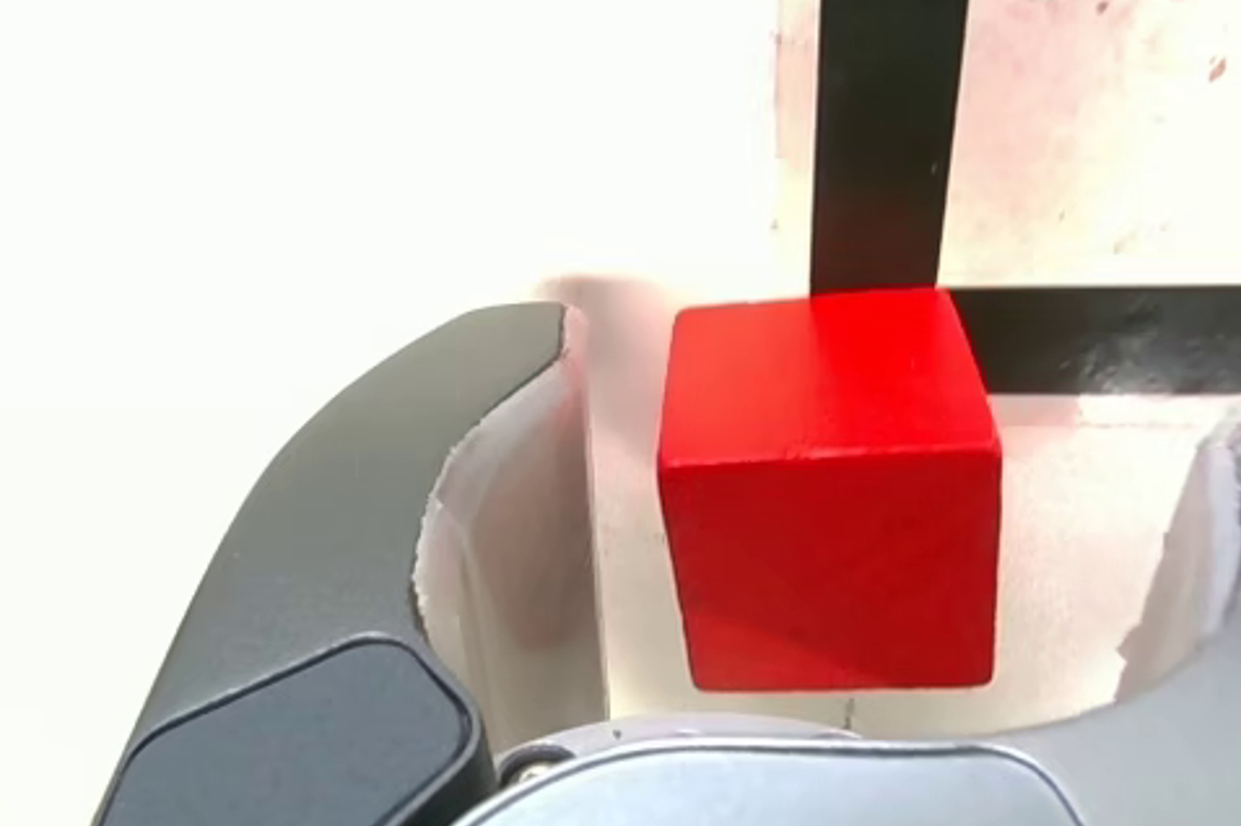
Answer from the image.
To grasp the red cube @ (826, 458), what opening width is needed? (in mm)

39

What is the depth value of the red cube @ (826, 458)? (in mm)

118

